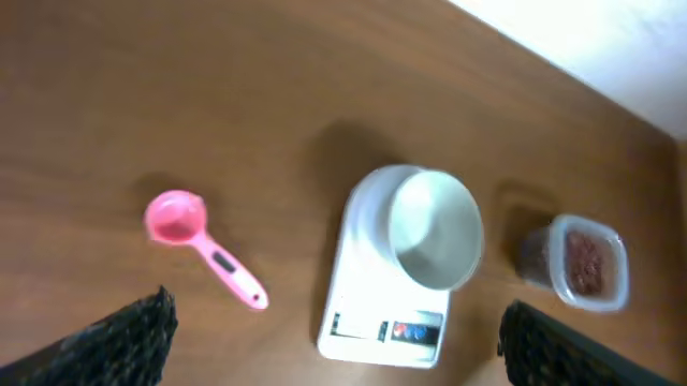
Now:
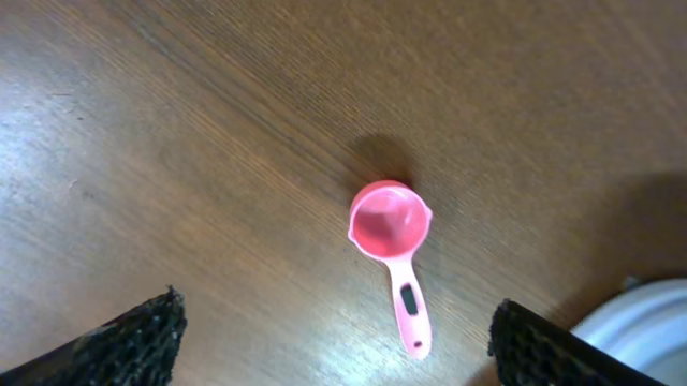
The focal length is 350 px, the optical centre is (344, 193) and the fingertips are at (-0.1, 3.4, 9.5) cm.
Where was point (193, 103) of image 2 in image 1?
out of view
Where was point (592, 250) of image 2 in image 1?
[318, 183]
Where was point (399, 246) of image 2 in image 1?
[193, 228]
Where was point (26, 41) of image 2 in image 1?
out of view
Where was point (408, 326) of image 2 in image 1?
[234, 283]
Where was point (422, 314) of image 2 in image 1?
[241, 270]
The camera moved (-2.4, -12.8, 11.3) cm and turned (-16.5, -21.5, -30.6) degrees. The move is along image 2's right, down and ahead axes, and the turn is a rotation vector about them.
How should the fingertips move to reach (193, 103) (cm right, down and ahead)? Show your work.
In image 1: out of view, so can't triangulate
Depth: about 19.7 cm
Right of the camera = (x - centre x) * depth / focal length = (193 - 344) * 19.7 / 350 = -8.5 cm
Down from the camera = (y - centre y) * depth / focal length = (103 - 193) * 19.7 / 350 = -5.1 cm
Offset = (right, down, depth) - fingertips = (-8.5, -5.1, 19.7) - (-0.1, 3.4, 9.5) = (-8.4, -8.5, 10.2) cm
Is that point where the fingertips would close? no
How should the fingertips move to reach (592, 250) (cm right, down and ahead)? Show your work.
In image 1: (318, 183)
Lens distortion: small
Without the rotation = (318, 183) rotated by (16.5, 21.5, 30.6) degrees = (488, 103)
Shift in y = 103 - 250 = -147 px
Pixels from centre = 103 - 193 = -90 px
Depth = (focal length * move down - pixels from centre * move ahead) / shift = (350 * (-12.8) - (-90) * 11.3) / (-147) = (-4480 - (-1017)) / (-147) = -3463 / (-147) = 23.6 cm
Right of the camera: about 17.0 cm
Down from the camera: about 3.9 cm
Offset = (right, down, depth) - fingertips = (17.0, 3.9, 23.6) - (-0.1, 3.4, 9.5) = (17.1, 0.5, 14.1) cm
Is that point where the fingertips would close? no
